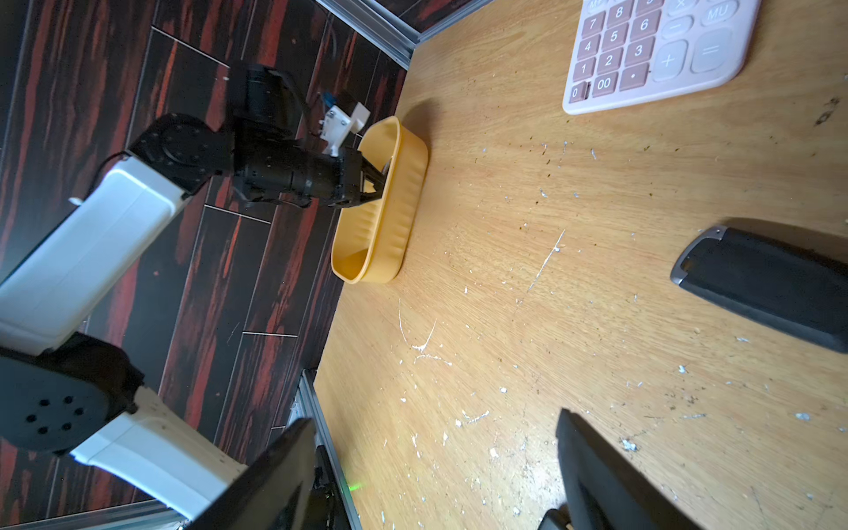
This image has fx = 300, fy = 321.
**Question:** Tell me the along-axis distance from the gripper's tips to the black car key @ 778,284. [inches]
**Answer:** 2.5 inches forward.

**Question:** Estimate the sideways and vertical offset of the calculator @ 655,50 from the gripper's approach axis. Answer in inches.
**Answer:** Move 6.4 inches to the right and 4.7 inches up.

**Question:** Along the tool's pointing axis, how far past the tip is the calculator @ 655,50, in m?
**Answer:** Roughly 0.195 metres ahead of the tips.

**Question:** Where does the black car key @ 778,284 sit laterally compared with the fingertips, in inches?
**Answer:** That's 6.7 inches to the right.

